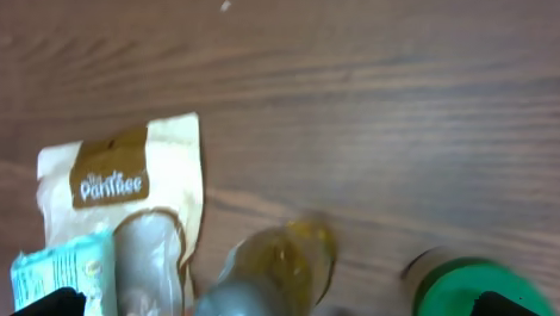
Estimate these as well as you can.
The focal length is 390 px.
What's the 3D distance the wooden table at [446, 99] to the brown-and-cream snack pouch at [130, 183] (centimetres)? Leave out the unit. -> 25.1
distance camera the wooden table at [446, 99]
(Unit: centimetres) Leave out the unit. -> 28.0
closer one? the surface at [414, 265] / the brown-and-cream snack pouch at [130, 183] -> surface at [414, 265]
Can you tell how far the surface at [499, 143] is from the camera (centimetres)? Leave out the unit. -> 26.8
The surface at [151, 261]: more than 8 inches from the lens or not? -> Yes.
